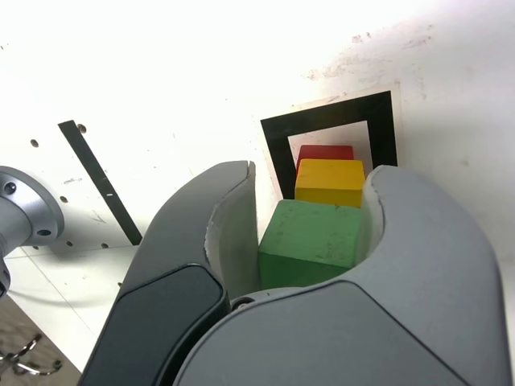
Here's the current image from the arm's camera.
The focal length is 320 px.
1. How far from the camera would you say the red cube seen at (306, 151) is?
approximately 24.6 centimeters
